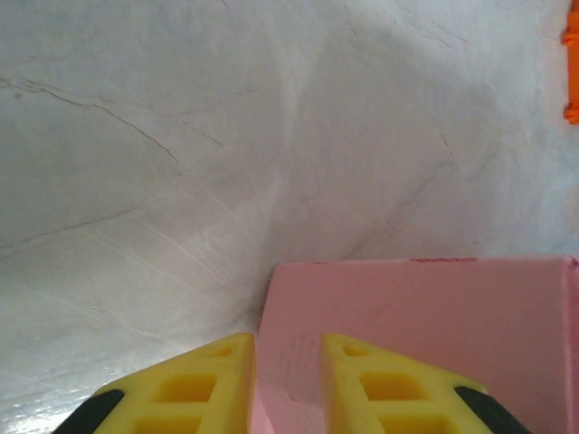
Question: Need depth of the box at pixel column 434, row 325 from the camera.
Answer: approx. 8.9cm

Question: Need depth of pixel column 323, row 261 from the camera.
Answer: approx. 16.7cm

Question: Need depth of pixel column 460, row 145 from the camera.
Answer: approx. 22.1cm

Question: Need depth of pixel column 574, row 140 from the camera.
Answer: approx. 33.6cm

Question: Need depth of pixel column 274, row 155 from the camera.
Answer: approx. 14.1cm

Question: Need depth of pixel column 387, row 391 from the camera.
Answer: approx. 7.2cm

